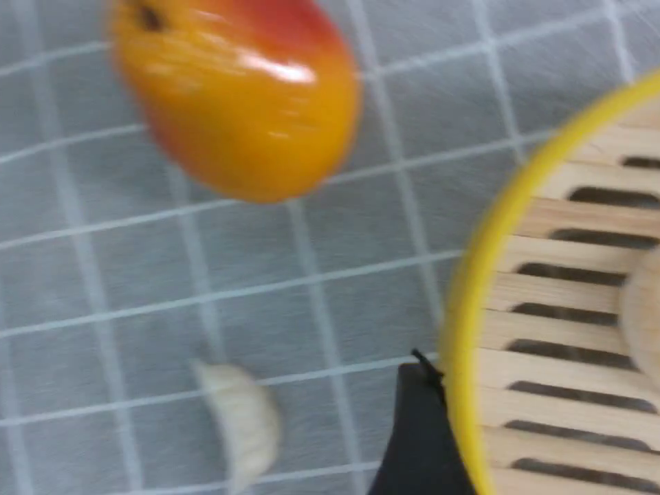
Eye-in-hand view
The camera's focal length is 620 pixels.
Q: I want to know how far the surface at [4, 443] is from the camera. Answer in a sentence.
A: The distance between the camera and the surface at [4, 443] comes out to 10.6 inches.
Q: I want to know how far the surface at [6, 76] is from the camera. Answer in a sentence.
A: The distance between the camera and the surface at [6, 76] comes out to 11.1 inches.
Q: I want to know how far the surface at [180, 20] is from the camera. Answer in a sentence.
A: The distance between the camera and the surface at [180, 20] comes out to 7.0 inches.
Q: I want to know how far the surface at [317, 320] is from the camera. Answer in a sentence.
A: The distance between the camera and the surface at [317, 320] comes out to 10.1 inches.
Q: I want to know how far the surface at [49, 61] is from the camera. Answer in a sentence.
A: The distance between the camera and the surface at [49, 61] comes out to 11.0 inches.
Q: I want to know how far the surface at [207, 26] is from the camera. Answer in a sentence.
A: The distance between the camera and the surface at [207, 26] comes out to 7.0 inches.
Q: In the actual world, the surface at [6, 76] is how far from the surface at [317, 320]? Answer in a sentence.
A: The distance of the surface at [6, 76] from the surface at [317, 320] is about 7.0 inches.
Q: Estimate depth: the surface at [52, 350]. Answer in a sentence.
A: The range from the camera to the surface at [52, 350] is 10.6 inches.
